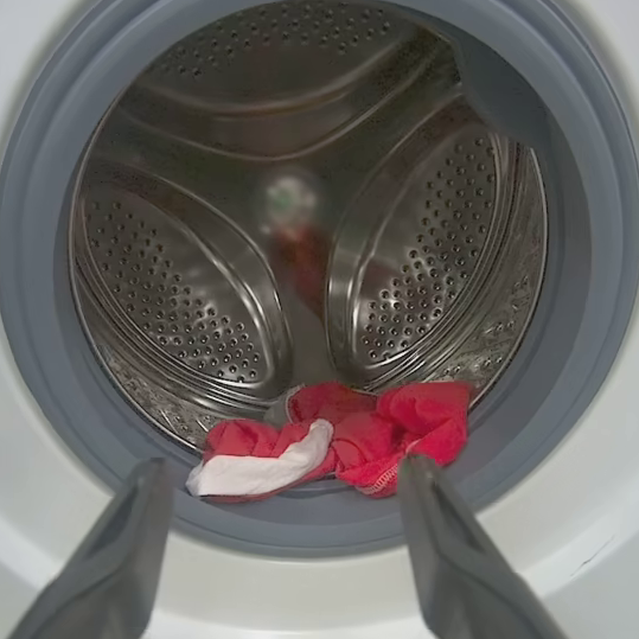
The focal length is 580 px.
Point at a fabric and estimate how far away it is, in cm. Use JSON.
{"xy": [375, 429], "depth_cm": 43.7}
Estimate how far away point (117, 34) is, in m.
0.24
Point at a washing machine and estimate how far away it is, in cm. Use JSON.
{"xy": [564, 135], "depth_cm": 26.3}
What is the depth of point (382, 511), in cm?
37.5
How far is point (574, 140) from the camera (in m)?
0.26
